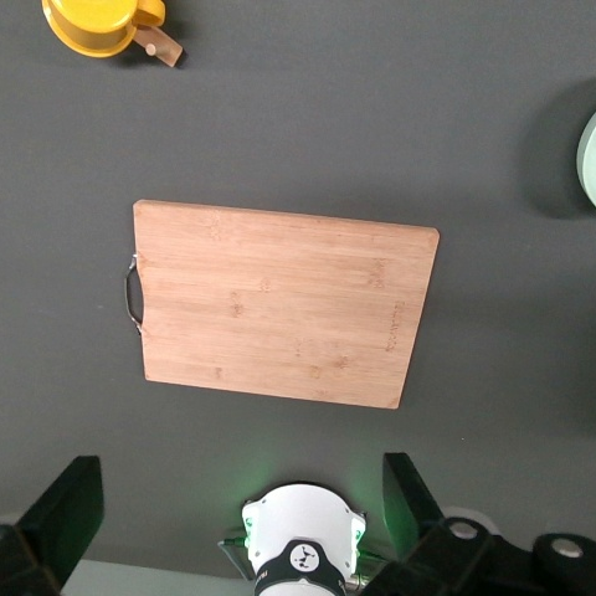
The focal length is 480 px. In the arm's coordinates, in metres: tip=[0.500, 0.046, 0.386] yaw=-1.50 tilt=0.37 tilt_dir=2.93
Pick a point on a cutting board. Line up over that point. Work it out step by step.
Cutting board: at (286, 304)
Where the gripper would land: (303, 203)
Error right in the picture ~ -0.018 m
Error up in the picture ~ -0.117 m
Picture right, in the arm's axes = (cos(yaw), sin(yaw)) = (cos(-1.50), sin(-1.50)) = (0.071, -0.997)
Picture up, in the arm's axes = (-sin(yaw), cos(yaw)) = (0.997, 0.071)
Move = error right * picture right + error up * picture up = -0.018 * (0.071, -0.997) + (-0.117) * (0.997, 0.071) = (-0.118, 0.010) m
Goal = tip + move = (0.500, 0.046) + (-0.118, 0.010) = (0.382, 0.056) m
Distance to move = sqrt((-0.118)**2 + 0.010**2) = 0.118 m
Lined up before the move (within 0.02 m)? 0.118 >= 0.02, so no
